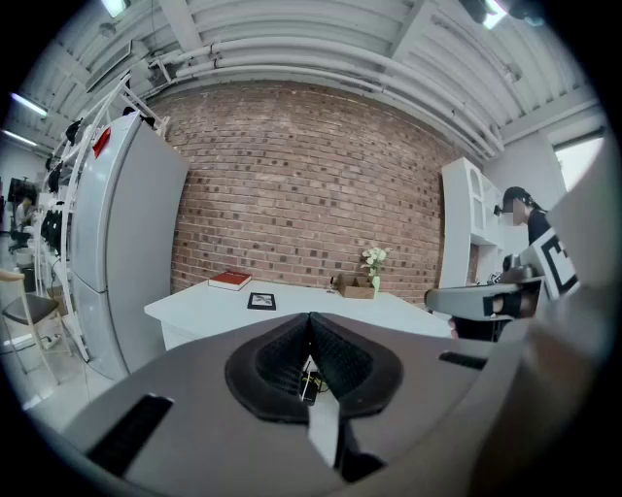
<question>Which object, the surface at (238, 315) or the surface at (351, 280), has more distance to the camera?</question>
<answer>The surface at (351, 280).</answer>
<question>Which one's further back, the surface at (332, 147) or the surface at (280, 307)?</question>
<answer>The surface at (332, 147).</answer>
<question>please estimate depth for the surface at (251, 248)</question>
<answer>35.6 in.</answer>
<question>At what distance from the camera does the surface at (315, 198) appear?</question>
<answer>37.2 in.</answer>
<question>Can you tell if the surface at (405, 278) is more than 20 in away from the camera? Write 1 for yes and 0 for no.</question>
<answer>1</answer>
